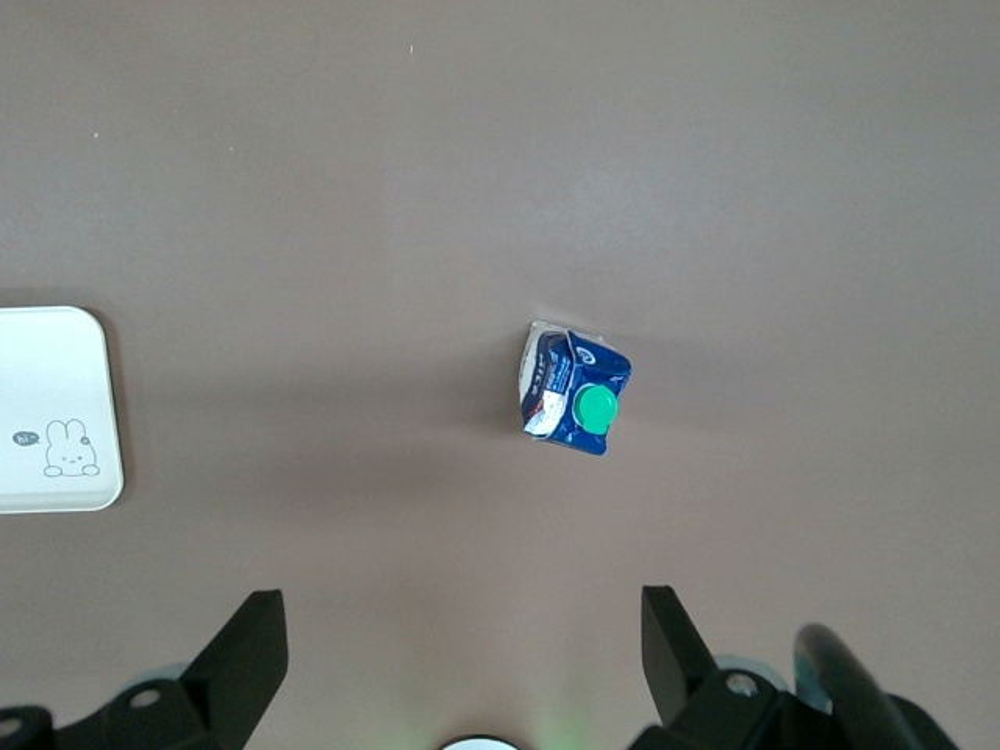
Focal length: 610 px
**Question:** how far away is the green cap at pixel 596,405 from the camera in this shot
Use a full sentence.
**Answer:** In this image, the depth of the green cap at pixel 596,405 is roughly 0.439 metres.

**Question:** Compared to 0.01 metres, is the green cap at pixel 596,405 wider?
**Answer:** yes

